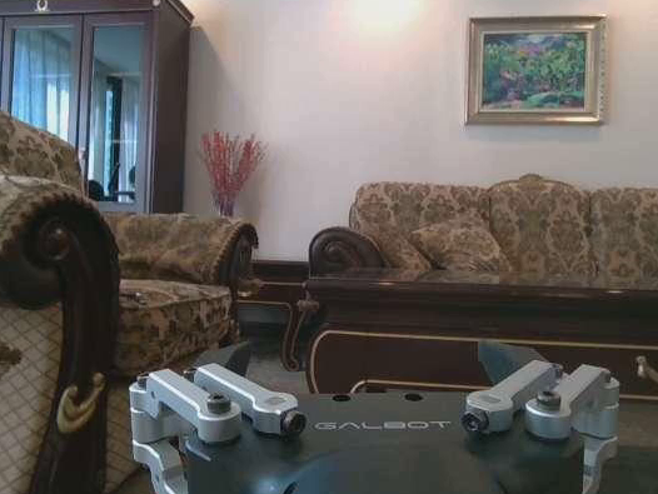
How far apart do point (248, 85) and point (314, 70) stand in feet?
1.00

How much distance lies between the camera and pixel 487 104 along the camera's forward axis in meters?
2.04

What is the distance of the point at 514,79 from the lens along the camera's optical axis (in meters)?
2.02

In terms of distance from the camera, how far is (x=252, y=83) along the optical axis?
2.21 m

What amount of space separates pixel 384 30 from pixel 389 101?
315mm

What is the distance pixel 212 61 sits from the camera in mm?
2226

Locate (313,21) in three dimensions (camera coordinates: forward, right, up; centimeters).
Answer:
(217.4, -6.9, 100.2)

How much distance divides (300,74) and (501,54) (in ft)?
2.82

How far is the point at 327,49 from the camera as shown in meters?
2.16

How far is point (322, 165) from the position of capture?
216.3cm

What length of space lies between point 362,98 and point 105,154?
1100mm

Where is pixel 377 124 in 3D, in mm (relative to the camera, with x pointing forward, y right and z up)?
(2126, 209, 531)

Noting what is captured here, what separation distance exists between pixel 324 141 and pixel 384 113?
0.29m

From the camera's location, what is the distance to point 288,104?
2.18 meters

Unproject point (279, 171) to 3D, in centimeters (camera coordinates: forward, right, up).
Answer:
(218.9, -21.8, 33.2)

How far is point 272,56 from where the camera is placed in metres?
2.19

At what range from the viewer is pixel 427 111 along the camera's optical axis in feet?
6.88

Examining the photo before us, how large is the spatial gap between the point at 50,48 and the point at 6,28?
0.19 m
